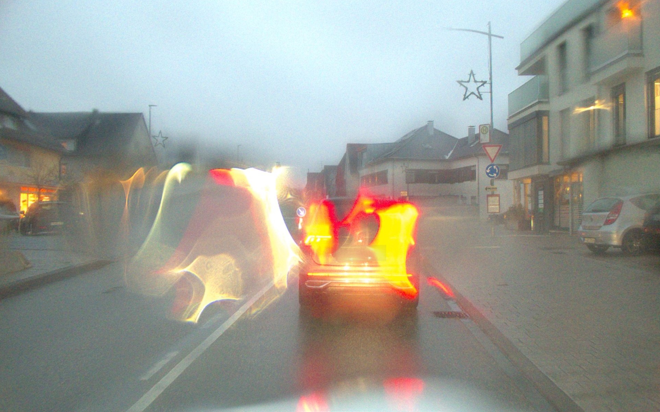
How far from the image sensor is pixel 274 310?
26.4 ft

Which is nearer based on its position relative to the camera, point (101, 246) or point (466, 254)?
point (466, 254)

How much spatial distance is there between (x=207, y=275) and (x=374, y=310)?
206 inches

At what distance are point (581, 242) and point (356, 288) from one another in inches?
351

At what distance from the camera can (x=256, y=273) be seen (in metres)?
12.2

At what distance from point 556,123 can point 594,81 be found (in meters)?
5.36

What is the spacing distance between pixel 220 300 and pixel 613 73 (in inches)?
750

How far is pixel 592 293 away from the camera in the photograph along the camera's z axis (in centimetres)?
885

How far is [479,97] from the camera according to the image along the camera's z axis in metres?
23.0

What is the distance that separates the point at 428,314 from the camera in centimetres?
783

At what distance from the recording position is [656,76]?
64.8 ft

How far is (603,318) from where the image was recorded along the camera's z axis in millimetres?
7086

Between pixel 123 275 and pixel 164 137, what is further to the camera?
pixel 164 137

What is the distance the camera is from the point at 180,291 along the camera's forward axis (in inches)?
383

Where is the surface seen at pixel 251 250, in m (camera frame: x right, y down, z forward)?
(-2.56, 1.38, 18.18)

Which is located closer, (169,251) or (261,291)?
(261,291)

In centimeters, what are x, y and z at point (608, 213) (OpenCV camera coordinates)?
(682, 18, 1359)

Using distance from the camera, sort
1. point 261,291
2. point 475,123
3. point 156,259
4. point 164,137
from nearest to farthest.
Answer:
1. point 261,291
2. point 156,259
3. point 475,123
4. point 164,137

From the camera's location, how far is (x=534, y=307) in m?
8.13

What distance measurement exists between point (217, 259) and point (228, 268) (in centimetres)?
176

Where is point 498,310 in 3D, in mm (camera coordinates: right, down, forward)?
(2468, 1459, 8161)

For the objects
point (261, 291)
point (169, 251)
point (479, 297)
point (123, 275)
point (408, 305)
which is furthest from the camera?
point (169, 251)

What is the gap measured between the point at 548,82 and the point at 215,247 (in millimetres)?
19904
